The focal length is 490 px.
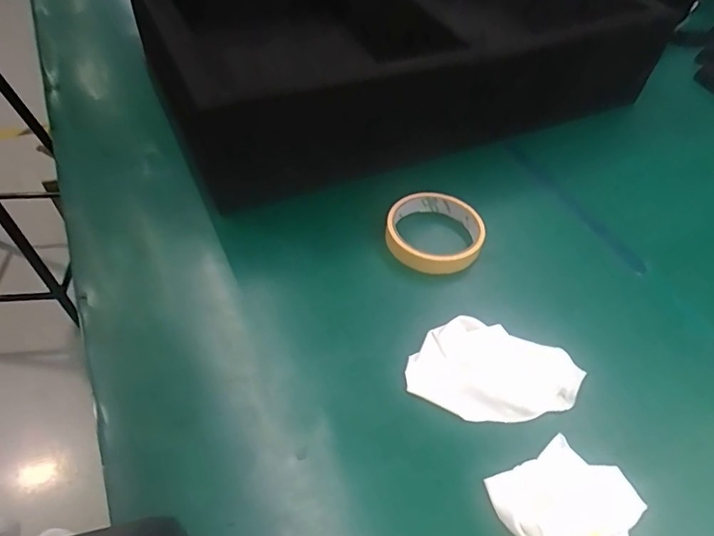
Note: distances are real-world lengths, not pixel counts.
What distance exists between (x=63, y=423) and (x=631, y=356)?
128.9 centimetres

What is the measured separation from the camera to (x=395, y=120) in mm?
472

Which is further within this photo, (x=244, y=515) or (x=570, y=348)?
(x=570, y=348)

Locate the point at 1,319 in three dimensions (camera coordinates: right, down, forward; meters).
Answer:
(-0.777, 0.113, 1.077)

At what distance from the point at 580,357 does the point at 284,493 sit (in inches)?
9.60

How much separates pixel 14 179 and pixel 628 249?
1315 mm

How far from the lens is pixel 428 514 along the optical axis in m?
0.305

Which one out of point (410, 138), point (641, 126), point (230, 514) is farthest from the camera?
point (641, 126)

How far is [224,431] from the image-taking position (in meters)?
0.333

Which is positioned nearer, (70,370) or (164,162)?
(164,162)

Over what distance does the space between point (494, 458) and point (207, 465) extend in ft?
0.621

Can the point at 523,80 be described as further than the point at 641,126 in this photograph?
No

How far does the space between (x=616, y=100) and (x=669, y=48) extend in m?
0.210

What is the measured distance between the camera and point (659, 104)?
65.1 cm

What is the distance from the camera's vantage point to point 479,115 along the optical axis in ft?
1.699

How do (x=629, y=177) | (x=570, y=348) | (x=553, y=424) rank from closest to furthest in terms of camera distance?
(x=553, y=424), (x=570, y=348), (x=629, y=177)

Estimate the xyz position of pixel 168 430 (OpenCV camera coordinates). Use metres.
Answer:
(-0.126, 0.109, 0.330)

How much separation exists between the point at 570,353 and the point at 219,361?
271 mm

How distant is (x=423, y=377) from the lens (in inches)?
14.35

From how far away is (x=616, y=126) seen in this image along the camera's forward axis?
0.617 meters

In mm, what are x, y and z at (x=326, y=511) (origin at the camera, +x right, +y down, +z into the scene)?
(-19, 150, 304)

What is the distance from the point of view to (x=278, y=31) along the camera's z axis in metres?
0.706

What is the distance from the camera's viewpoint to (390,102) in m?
0.457
